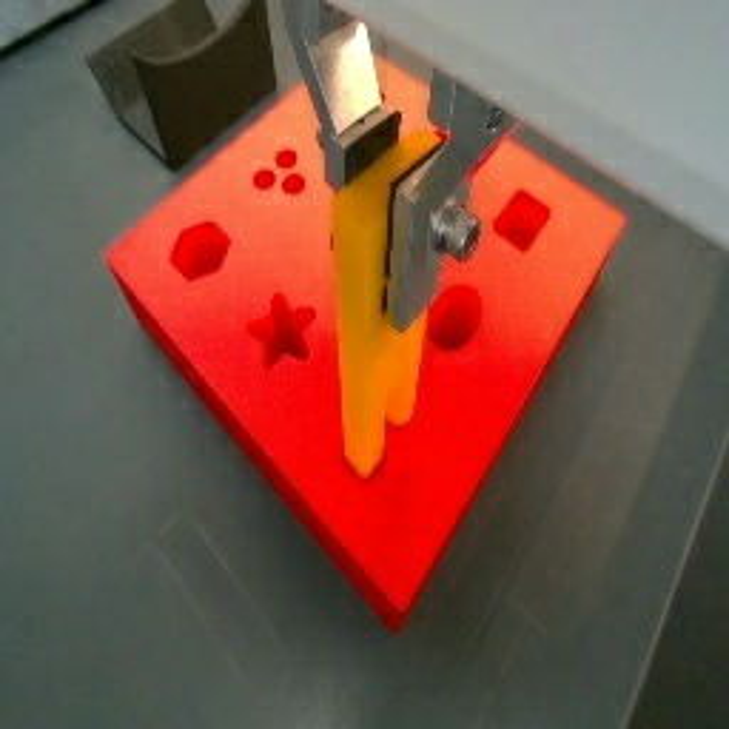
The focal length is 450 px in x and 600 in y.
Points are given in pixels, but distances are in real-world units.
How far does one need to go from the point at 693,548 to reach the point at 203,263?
31.8 cm

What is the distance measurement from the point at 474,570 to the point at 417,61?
1.174 feet

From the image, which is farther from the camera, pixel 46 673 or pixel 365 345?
pixel 46 673

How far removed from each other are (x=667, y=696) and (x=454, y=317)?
6.84 inches

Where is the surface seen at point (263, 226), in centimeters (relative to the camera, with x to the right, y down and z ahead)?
(-5.7, -6.5, 27.5)

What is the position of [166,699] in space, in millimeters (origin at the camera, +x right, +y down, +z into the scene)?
(-93, 122, 217)

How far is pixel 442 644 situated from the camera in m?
0.226

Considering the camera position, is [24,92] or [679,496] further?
[24,92]

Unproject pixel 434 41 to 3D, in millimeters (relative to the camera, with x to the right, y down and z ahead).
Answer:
(13, -42, 76)

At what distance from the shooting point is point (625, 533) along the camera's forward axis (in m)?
0.247

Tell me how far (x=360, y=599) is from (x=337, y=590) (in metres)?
0.013

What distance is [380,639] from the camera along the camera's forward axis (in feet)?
0.746

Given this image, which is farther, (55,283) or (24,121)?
(24,121)

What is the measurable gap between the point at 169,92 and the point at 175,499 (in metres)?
0.228

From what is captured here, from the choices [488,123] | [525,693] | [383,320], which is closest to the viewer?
[488,123]

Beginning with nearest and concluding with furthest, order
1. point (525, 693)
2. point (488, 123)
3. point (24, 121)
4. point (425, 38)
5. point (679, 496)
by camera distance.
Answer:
point (425, 38), point (488, 123), point (525, 693), point (679, 496), point (24, 121)

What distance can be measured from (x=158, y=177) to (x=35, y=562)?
232 millimetres

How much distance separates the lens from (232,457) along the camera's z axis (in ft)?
0.876

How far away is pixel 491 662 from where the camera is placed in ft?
0.730

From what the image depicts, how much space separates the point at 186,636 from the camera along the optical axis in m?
0.228

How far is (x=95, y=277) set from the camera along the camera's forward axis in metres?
0.323

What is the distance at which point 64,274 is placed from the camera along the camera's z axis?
12.78 inches

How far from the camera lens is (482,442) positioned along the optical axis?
21.7 centimetres
